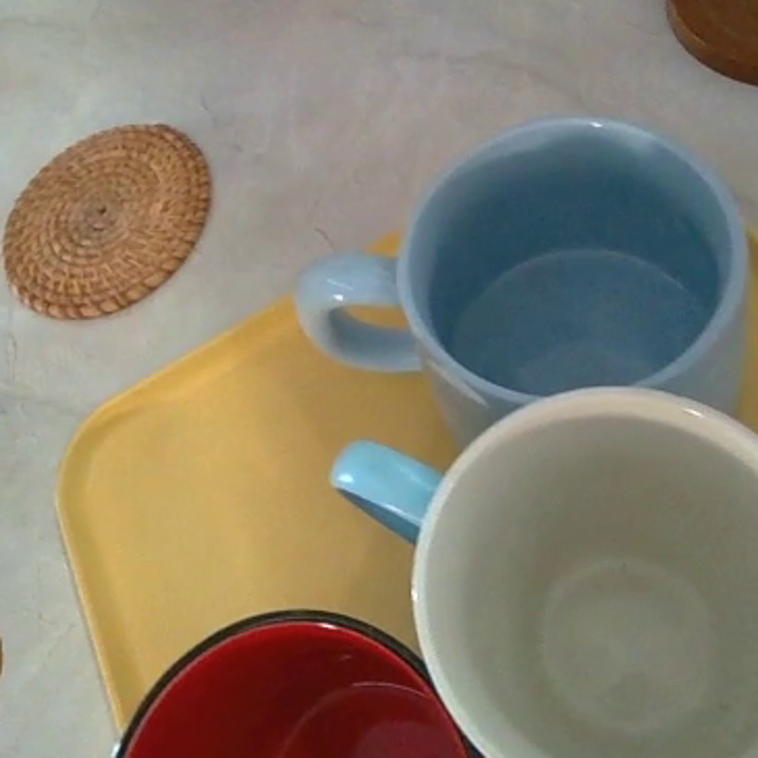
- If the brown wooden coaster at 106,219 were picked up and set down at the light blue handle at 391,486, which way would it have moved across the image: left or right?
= right
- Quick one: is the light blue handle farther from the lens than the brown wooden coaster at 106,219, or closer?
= closer
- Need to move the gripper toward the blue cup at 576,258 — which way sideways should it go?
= right
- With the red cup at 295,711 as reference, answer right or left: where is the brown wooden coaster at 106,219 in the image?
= left
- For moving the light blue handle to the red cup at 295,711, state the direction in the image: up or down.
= down
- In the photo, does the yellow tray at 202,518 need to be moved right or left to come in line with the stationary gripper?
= right
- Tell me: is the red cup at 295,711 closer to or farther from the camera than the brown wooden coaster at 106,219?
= closer
